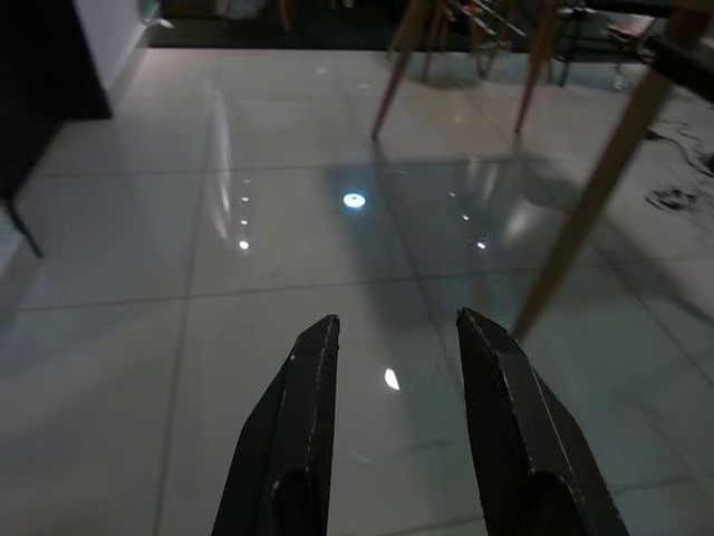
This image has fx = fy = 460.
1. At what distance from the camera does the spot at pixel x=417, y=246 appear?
112.8 centimetres from the camera.
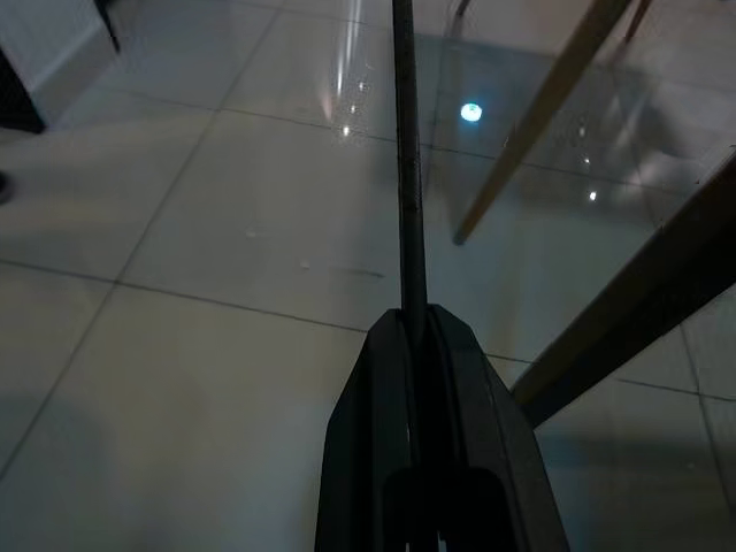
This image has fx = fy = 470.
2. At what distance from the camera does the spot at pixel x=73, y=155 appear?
96.8 centimetres from the camera.
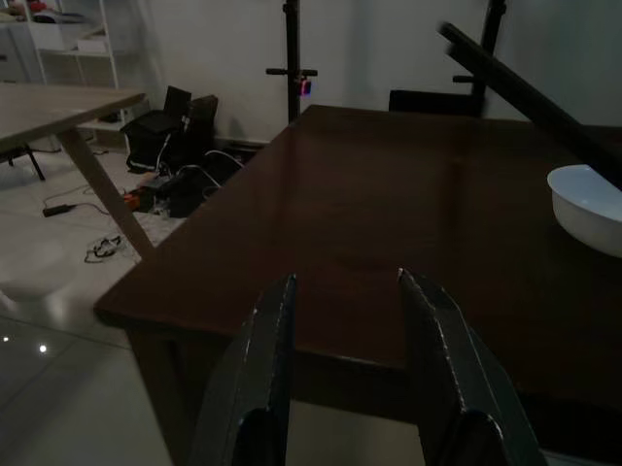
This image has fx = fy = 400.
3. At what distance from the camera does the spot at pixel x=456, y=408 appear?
6.6 centimetres from the camera.
